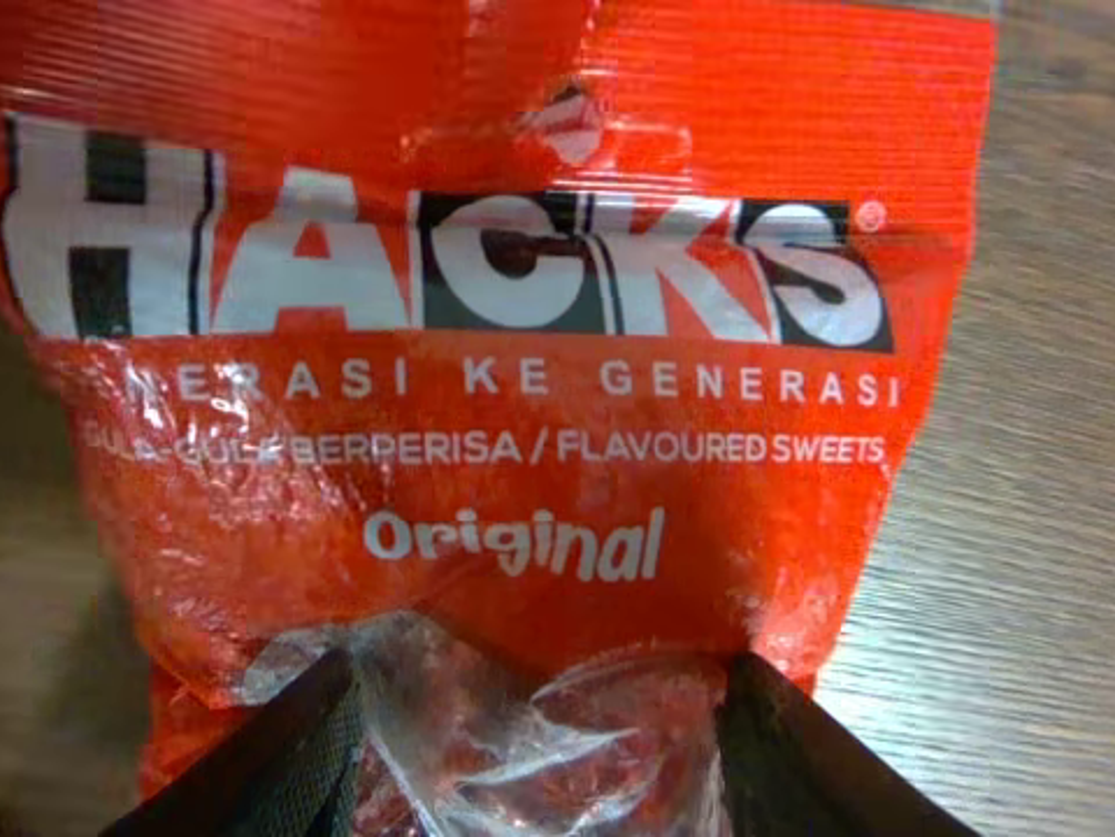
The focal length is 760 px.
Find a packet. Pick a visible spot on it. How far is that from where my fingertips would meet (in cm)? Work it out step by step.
Where the fingertips would meet: at (535, 692), depth ≈ 9.5 cm
Packet: at (475, 277), depth ≈ 8.2 cm
Forward = object depth - fingertip depth = 8.2 - 9.5 = -1.3 cm
Right of the fingertips ≈ -0.7 cm
Down from the fingertips ≈ -5.0 cm
Straight-line distance = sqrt(forward^2 + right^2 + down^2) = sqrt((-1.3)^2 + (-0.7)^2 + (-5.0)^2) = 5.2 cm
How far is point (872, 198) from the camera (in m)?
0.096
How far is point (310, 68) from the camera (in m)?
0.083
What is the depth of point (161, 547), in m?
0.082
